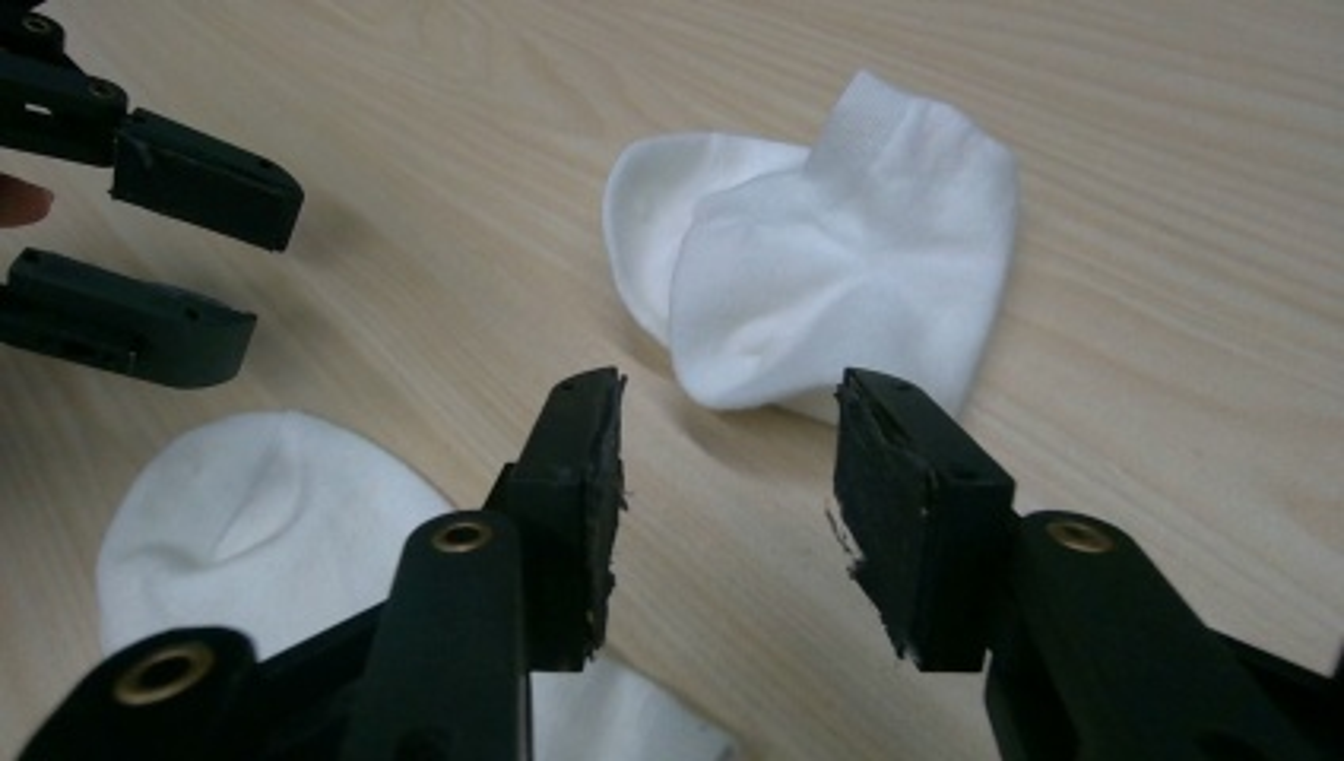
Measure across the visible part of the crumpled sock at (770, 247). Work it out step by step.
Real span ≈ 9.8 cm
Opposite edges: (610, 247), (1012, 247)
Apparent span = 1012 - 610 = 402 px
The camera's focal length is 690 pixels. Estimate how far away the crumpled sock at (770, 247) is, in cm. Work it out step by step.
Depth = focal length * real span / apparent span = 690 * 9.8 / 402 = 16.8 cm
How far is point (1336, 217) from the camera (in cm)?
17.4
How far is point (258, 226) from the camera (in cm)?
18.5
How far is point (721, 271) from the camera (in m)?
0.166
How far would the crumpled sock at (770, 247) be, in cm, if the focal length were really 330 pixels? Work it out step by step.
Depth = focal length * real span / apparent span = 330 * 9.8 / 402 = 8.0 cm
